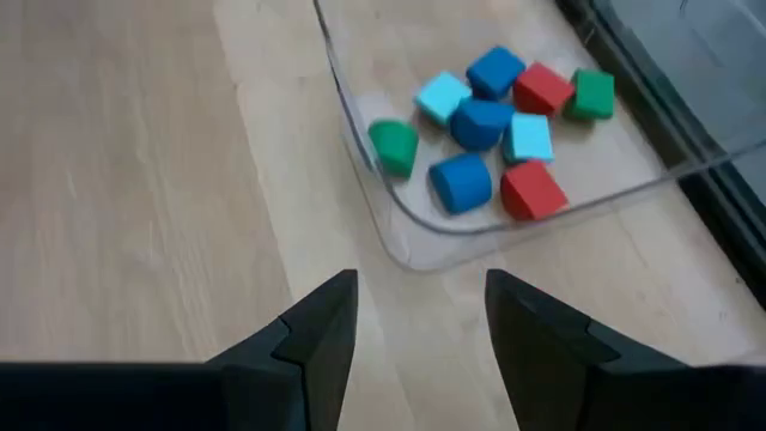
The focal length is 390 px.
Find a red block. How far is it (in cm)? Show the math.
Position in the image: (530, 190)
Edges: (512, 168), (545, 217)
Apparent span = sqrt((545 - 512)^2 + (217 - 168)^2) = 59 px
Actual span: about 3.9 cm
Distance = focal length * actual span / apparent span = 390 * 3.9 / 59 = 25.8 cm
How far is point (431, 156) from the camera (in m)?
0.288
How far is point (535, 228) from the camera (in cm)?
27.3
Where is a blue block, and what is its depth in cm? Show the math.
Position in the image: (461, 180)
Edges: (437, 193), (489, 172)
Apparent span = sqrt((489 - 437)^2 + (193 - 172)^2) = 56 px
Actual span: about 3.7 cm
Distance = focal length * actual span / apparent span = 390 * 3.7 / 56 = 25.8 cm
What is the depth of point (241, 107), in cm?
29.2
